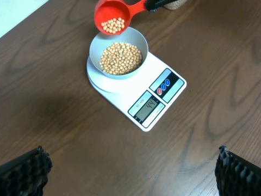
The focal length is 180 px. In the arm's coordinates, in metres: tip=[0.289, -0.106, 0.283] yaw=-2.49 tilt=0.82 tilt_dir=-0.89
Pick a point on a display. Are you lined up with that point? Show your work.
Display: at (148, 106)
Where the gripper would land if it went straight down: (136, 164)
Offset right in the picture ≈ 0.025 m
Offset up in the picture ≈ 0.120 m
Picture right, in the arm's axes = (cos(yaw), sin(yaw)) = (cos(-2.49), sin(-2.49)) = (-0.795, -0.606)
Picture up, in the arm's axes = (-sin(yaw), cos(yaw)) = (0.606, -0.795)
Move = offset right × picture right + offset up × picture up = 0.025 × (-0.795, -0.606) + 0.120 × (0.606, -0.795) = (0.053, -0.111) m
New position = tip + move = (0.289, -0.106) + (0.053, -0.111) = (0.342, -0.217) m
Length of the move = √(0.053² + (-0.111)²) = 0.123 m
Lined up (within 0.02 m)? 0.123 ≥ 0.02, so no
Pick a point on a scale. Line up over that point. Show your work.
Scale: at (128, 95)
Where the gripper would land if it went straight down: (136, 164)
Offset right in the picture ≈ -0.020 m
Offset up in the picture ≈ 0.144 m
Picture right, in the arm's axes = (cos(yaw), sin(yaw)) = (cos(-2.49), sin(-2.49)) = (-0.795, -0.606)
Picture up, in the arm's axes = (-sin(yaw), cos(yaw)) = (0.606, -0.795)
Move = offset right × picture right + offset up × picture up = -0.020 × (-0.795, -0.606) + 0.144 × (0.606, -0.795) = (0.103, -0.102) m
New position = tip + move = (0.289, -0.106) + (0.103, -0.102) = (0.392, -0.208) m
Length of the move = √(0.103² + (-0.102)²) = 0.145 m
Lined up already (within 0.02 m)? 0.145 ≥ 0.02, so no
